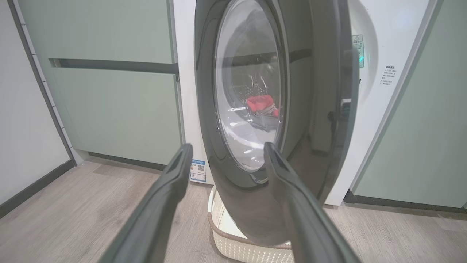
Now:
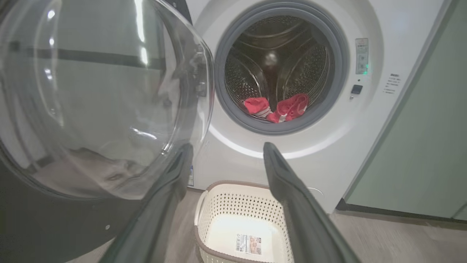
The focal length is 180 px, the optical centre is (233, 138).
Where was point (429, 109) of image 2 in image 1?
[428, 98]
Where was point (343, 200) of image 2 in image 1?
[350, 191]
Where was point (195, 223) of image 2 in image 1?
[209, 210]
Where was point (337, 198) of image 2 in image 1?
[344, 191]
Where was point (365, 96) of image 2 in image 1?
[364, 88]
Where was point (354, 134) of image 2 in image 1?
[356, 125]
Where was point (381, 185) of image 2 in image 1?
[387, 175]
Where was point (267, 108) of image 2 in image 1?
[272, 104]
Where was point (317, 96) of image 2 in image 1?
hidden
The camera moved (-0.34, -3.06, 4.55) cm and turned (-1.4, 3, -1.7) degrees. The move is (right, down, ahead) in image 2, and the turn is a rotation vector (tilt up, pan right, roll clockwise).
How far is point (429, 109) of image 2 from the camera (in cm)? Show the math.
In image 1: (428, 98)
Lens distortion: too large to triangulate
Depth ≈ 45.8 cm
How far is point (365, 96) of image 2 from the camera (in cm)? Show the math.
In image 1: (364, 88)
Lens distortion: small
Corrected for the turn = (364, 88) rotated by (1.4, -3, 1.7) degrees = (352, 89)
Shift in x = 352 - 365 = -13 px
Pixels from centre = 352 - 233 = 119 px
Depth = (focal length × move right - pixels from centre × move ahead) / shift = (180 × (-0.34) - 119 × 4.55) / (-13) = (-61.2 - 541.45) / (-13) = -602.65 / (-13) = 46.4 cm
